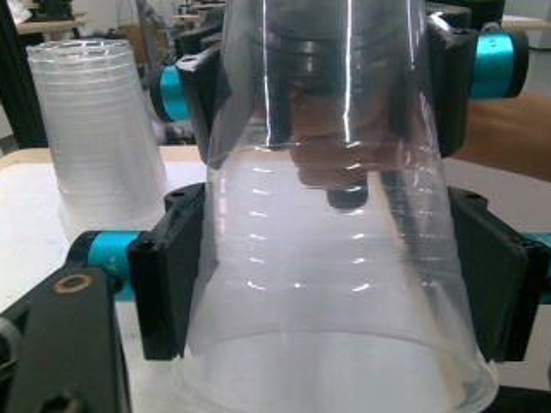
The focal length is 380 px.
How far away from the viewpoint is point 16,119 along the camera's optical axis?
1.14 m

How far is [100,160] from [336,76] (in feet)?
0.52

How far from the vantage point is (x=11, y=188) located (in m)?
0.47

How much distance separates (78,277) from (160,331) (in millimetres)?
20

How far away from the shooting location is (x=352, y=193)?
0.262ft

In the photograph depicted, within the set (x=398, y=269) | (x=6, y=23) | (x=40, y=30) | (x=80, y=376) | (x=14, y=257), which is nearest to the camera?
(x=80, y=376)

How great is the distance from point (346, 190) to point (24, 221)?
425 millimetres

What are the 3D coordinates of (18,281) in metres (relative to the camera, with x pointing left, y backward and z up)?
(0.213, -0.314, -0.062)

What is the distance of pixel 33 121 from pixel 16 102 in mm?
66

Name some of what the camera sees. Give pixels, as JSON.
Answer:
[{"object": "clear plastic cup", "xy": [336, 258]}]

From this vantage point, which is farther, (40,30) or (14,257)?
(40,30)

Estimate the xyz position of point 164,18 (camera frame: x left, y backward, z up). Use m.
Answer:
(0.942, -3.198, 1.605)

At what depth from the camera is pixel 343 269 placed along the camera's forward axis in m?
0.08

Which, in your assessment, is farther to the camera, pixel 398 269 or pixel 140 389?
pixel 140 389

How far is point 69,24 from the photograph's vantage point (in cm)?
233.5

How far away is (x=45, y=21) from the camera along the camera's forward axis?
7.605 feet

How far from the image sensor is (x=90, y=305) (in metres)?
0.06

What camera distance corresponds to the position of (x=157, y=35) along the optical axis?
3.23 metres
